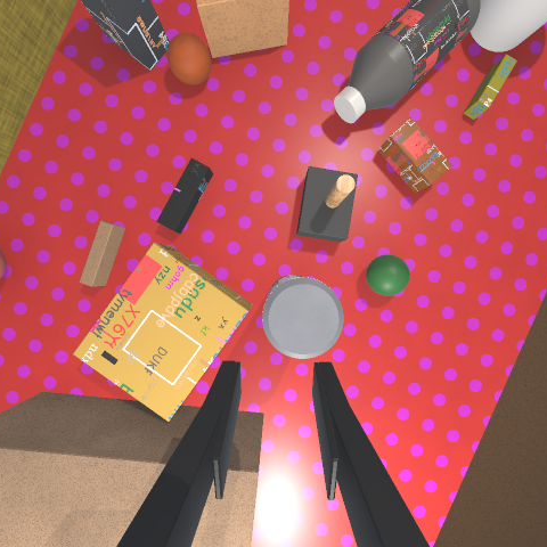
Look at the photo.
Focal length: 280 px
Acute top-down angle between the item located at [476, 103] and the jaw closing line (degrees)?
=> 60 deg
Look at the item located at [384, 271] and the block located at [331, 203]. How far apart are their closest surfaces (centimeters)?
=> 3.6 cm
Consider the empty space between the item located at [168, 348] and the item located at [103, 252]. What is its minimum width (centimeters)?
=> 3.3 cm
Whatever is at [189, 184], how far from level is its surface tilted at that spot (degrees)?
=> 0 deg
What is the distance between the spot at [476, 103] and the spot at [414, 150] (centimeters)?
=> 9.2 cm
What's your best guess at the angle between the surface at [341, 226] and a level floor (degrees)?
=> 0 deg
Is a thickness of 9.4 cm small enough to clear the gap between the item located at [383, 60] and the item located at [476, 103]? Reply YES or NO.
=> NO
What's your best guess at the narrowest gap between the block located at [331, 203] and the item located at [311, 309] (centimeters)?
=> 4.4 cm
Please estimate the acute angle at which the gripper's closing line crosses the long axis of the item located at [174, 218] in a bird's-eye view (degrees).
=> 62 deg
